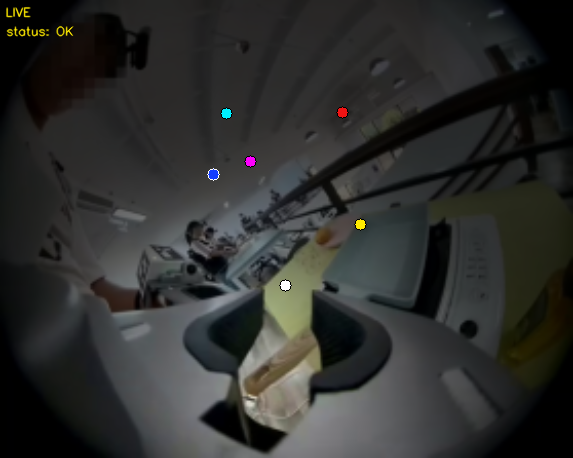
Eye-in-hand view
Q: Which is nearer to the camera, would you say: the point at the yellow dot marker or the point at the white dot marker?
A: point at the yellow dot marker
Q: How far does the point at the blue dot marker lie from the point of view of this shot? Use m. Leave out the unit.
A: 4.08
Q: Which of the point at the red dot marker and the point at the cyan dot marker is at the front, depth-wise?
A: point at the cyan dot marker
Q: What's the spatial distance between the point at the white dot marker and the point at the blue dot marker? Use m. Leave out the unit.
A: 4.73
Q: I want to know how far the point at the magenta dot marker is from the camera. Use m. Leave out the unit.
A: 4.62
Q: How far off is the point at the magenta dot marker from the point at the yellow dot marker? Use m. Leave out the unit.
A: 5.13
